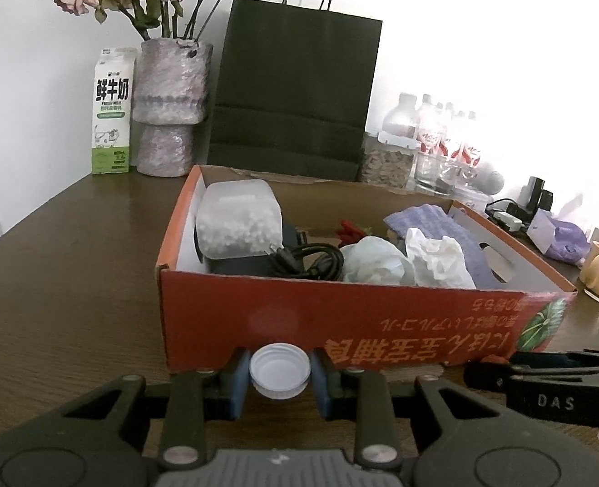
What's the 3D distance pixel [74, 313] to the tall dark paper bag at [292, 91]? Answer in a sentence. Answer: A straight line from pixel [74, 313] to the tall dark paper bag at [292, 91] would be 463 mm long.
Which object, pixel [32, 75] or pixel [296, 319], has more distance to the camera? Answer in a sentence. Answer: Looking at pixel [32, 75] and pixel [296, 319], the one further back is pixel [32, 75].
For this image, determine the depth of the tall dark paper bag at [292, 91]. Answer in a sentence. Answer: In this image, the depth of the tall dark paper bag at [292, 91] is roughly 521 mm.
